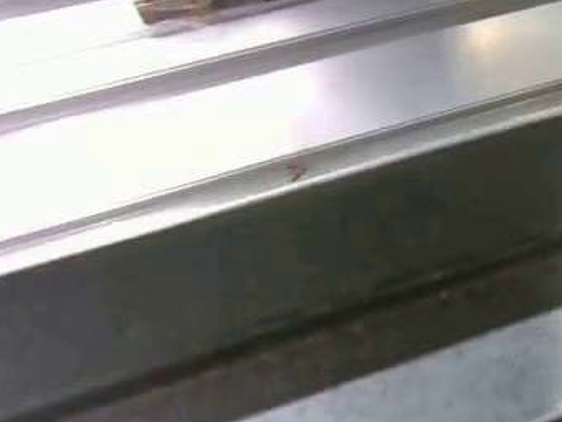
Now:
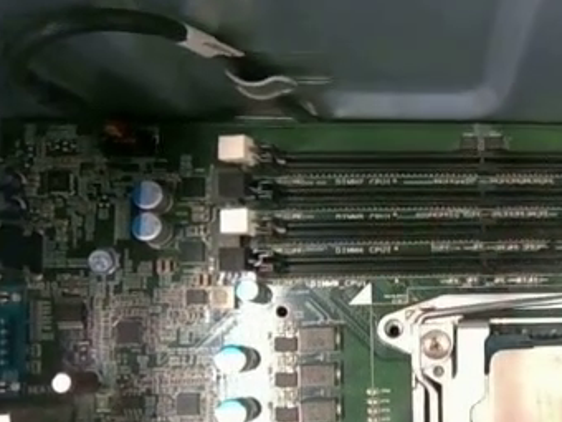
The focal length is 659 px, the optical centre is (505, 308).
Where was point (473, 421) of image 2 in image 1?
out of view
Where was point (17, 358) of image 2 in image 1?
out of view
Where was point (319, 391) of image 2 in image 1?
out of view
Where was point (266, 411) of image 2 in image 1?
out of view
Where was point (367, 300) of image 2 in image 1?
out of view
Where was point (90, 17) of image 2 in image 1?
out of view
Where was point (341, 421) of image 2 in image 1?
out of view
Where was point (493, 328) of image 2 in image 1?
out of view
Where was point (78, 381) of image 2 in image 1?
out of view
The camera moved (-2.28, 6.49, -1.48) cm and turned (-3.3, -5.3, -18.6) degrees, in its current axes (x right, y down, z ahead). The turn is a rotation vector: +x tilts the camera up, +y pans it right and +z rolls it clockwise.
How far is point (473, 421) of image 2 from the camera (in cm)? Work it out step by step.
In image 1: out of view, so can't triangulate
Estimated depth ≈ 18.9 cm
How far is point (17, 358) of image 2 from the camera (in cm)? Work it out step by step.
In image 1: out of view, so can't triangulate
Estimated depth ≈ 18.0 cm
